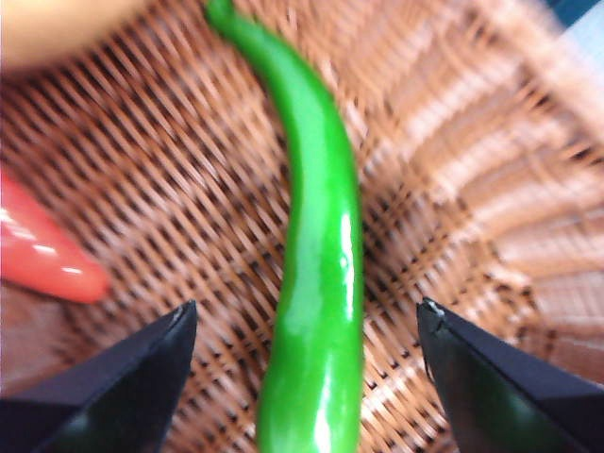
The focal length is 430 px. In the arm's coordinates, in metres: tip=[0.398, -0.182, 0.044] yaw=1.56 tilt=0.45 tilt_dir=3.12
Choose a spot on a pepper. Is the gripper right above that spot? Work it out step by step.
Pepper: at (316, 256)
Spot straight below the gripper: (308, 313)
Gap right in the picture ≈ 0.003 m
Gap up in the picture ≈ 0.017 m
Picture right, in the arm's axes = (cos(yaw), sin(yaw)) = (cos(1.56), sin(1.56)) = (0.011, 1.000)
Picture up, in the arm's axes = (-sin(yaw), cos(yaw)) = (-1.000, 0.011)
Move = gap right × picture right + gap up × picture up = 0.003 × (0.011, 1.000) + 0.017 × (-1.000, 0.011) = (-0.017, 0.003) m
Target = tip + move = (0.398, -0.182) + (-0.017, 0.003) = (0.381, -0.179) m
Length of the move = √((-0.017)² + 0.003²) = 0.017 m
Lined up (within 0.02 m)? 0.017 < 0.02, so yes
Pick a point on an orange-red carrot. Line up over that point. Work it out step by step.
Orange-red carrot: at (42, 256)
Spot straight below the gripper: (308, 313)
Gap right in the picture ≈ -0.082 m
Gap up in the picture ≈ 0.018 m
Picture right, in the arm's axes = (cos(yaw), sin(yaw)) = (cos(1.56), sin(1.56)) = (0.011, 1.000)
Picture up, in the arm's axes = (-sin(yaw), cos(yaw)) = (-1.000, 0.011)
Move = gap right × picture right + gap up × picture up = -0.082 × (0.011, 1.000) + 0.018 × (-1.000, 0.011) = (-0.019, -0.082) m
Target = tip + move = (0.398, -0.182) + (-0.019, -0.082) = (0.379, -0.264) m
Length of the move = √((-0.019)² + (-0.082)²) = 0.084 m
Lined up already (within 0.02 m)? 0.084 ≥ 0.02, so no
